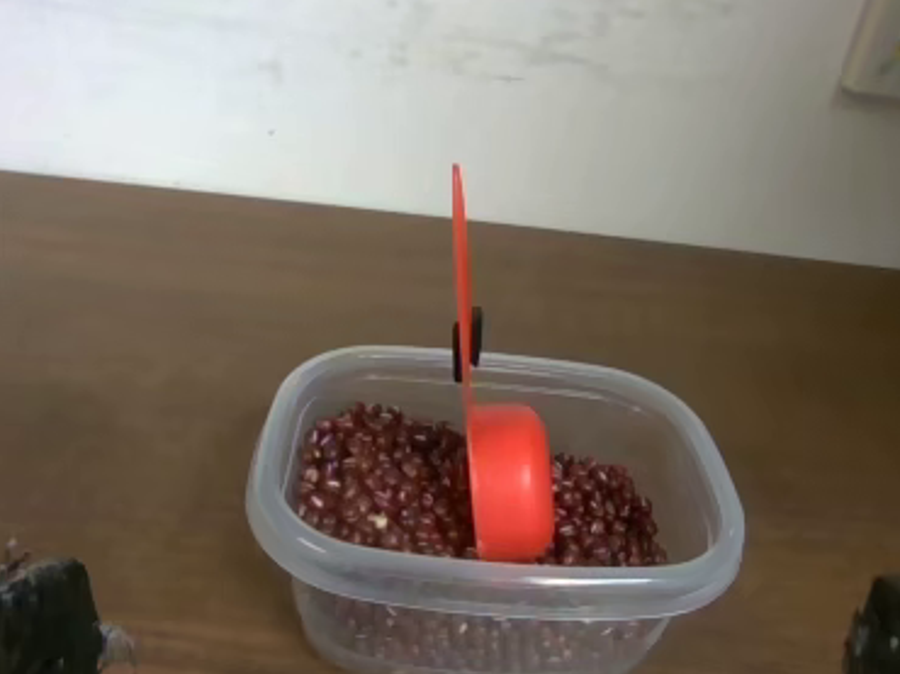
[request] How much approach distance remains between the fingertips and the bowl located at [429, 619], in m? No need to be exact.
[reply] Roughly 0.11 m
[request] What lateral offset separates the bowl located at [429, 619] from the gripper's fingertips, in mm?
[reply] 18 mm to the left
